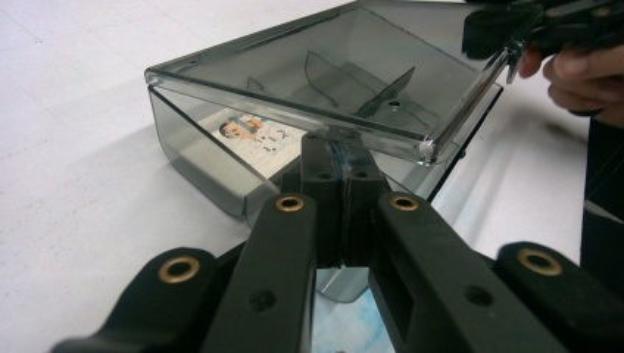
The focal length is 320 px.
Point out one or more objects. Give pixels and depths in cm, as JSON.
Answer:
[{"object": "lid", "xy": [283, 74], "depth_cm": 21.2}, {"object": "small picture card", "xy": [258, 136], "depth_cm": 17.0}]

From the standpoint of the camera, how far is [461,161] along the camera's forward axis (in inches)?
8.98

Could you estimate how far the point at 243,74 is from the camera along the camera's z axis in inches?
7.16

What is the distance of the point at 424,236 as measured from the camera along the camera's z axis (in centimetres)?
6.7

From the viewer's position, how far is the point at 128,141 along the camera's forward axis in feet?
0.56

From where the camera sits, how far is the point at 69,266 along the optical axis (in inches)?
4.99

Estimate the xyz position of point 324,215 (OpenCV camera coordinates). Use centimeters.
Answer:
(0.3, 1.0, 8.6)

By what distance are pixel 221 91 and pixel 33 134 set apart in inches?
4.21

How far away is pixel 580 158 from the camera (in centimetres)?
27.0

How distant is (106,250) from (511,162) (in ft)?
0.87

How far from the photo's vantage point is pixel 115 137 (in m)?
0.17

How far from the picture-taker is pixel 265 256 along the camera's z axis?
6.2cm

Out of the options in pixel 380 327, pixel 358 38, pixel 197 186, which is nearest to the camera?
pixel 380 327

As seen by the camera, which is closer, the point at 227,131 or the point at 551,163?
the point at 227,131

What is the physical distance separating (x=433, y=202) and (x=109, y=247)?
0.17 m

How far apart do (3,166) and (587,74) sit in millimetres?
333

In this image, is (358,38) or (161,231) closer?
(161,231)

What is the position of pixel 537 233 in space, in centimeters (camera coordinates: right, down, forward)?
(14.3, 3.6, 20.2)
